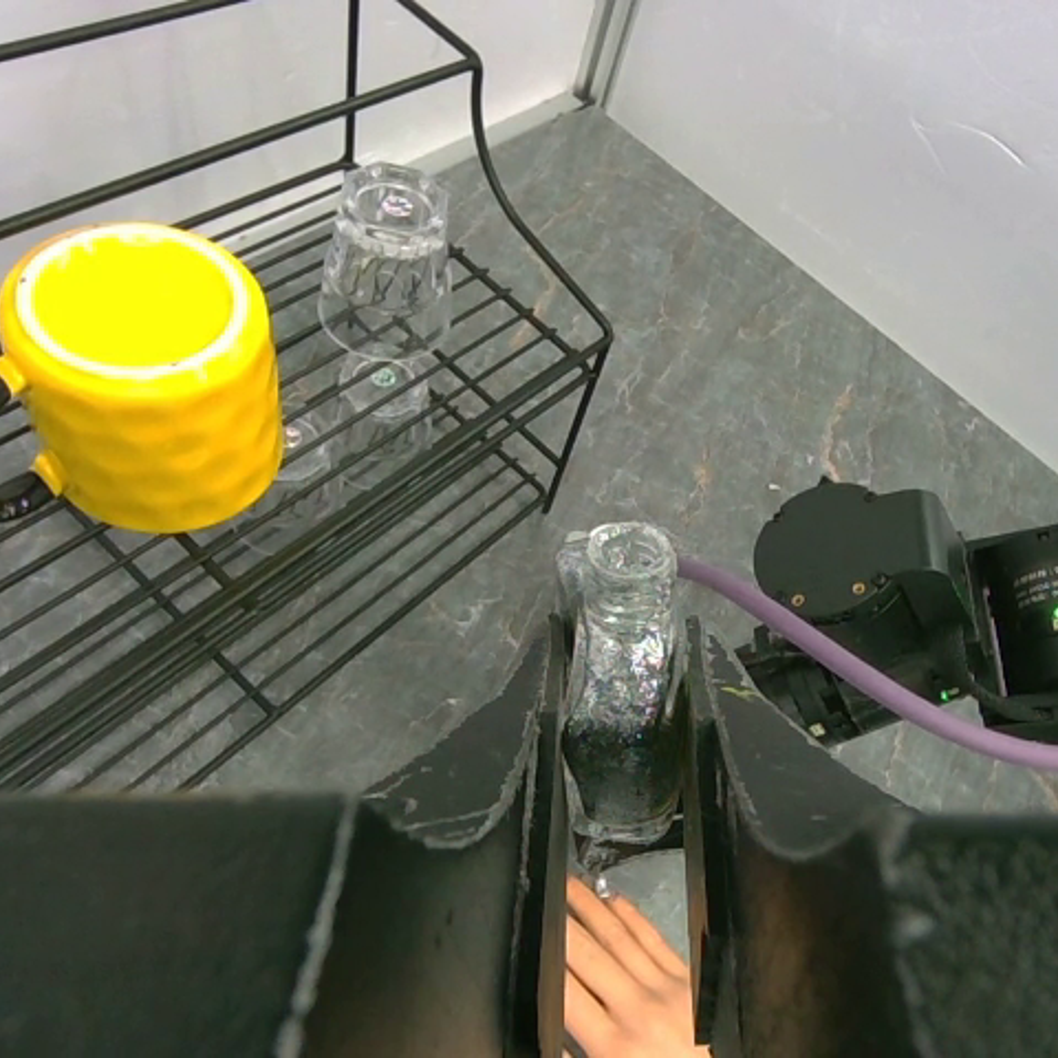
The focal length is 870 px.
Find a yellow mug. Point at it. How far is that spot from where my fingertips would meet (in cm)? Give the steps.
Where the fingertips would meet: at (633, 640), depth ≈ 14.9 cm
Yellow mug: at (137, 362), depth ≈ 28.1 cm
Ahead = object depth − fingertip depth = 28.1 − 14.9 = 13.2 cm
Right of the fingertips ≈ -16.4 cm
Down from the fingertips ≈ -7.4 cm
Total distance = √(ahead² + right² + down²) = √(13.2² + (-16.4)² + (-7.4)²) = 22.3 cm
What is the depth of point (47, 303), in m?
0.281
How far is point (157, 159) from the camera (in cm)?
53.0
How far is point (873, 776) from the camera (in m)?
0.546
